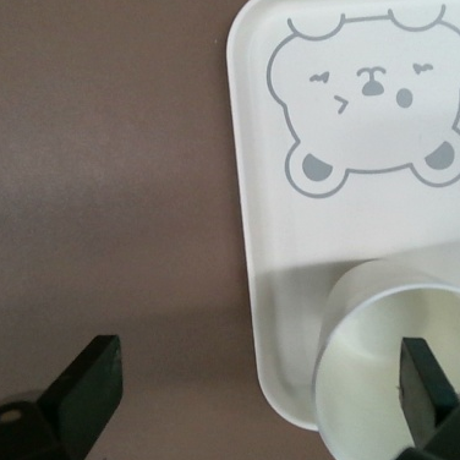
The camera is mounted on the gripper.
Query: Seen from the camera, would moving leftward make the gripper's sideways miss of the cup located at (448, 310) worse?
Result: yes
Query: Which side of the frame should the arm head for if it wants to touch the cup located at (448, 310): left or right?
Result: right
